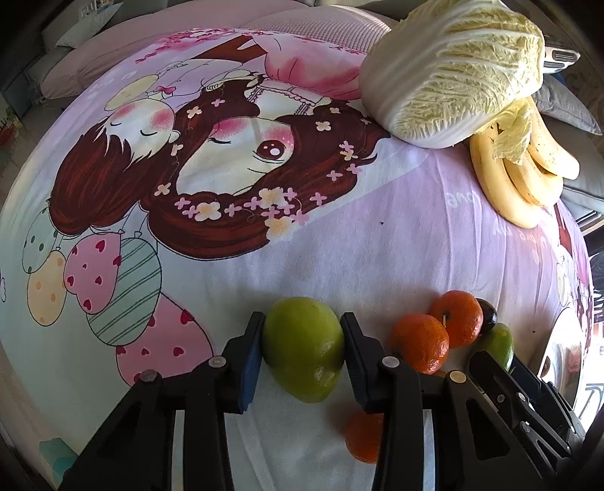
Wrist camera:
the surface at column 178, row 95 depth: 15.3 centimetres
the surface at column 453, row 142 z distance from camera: 14.5 centimetres
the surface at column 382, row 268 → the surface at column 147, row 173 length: 18.2 centimetres
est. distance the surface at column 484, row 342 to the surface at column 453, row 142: 16.0 centimetres
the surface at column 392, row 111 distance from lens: 14.2 centimetres
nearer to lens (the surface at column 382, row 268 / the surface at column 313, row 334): the surface at column 313, row 334
